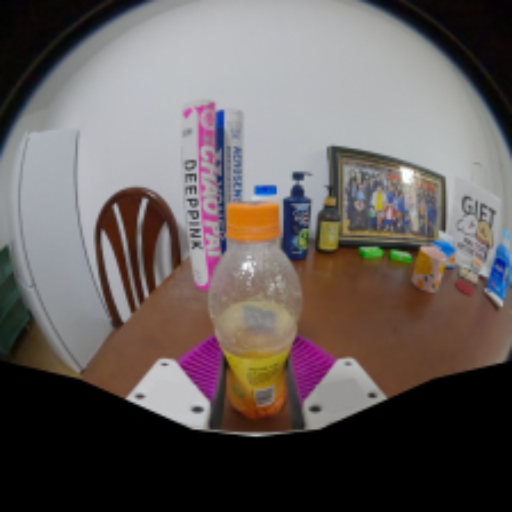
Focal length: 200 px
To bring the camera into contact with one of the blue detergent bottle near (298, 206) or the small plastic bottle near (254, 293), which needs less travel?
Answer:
The small plastic bottle.
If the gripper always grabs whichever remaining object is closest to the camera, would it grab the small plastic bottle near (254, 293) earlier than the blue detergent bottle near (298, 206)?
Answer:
Yes.
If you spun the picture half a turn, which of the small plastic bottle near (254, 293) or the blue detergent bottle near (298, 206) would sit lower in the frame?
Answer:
The blue detergent bottle.
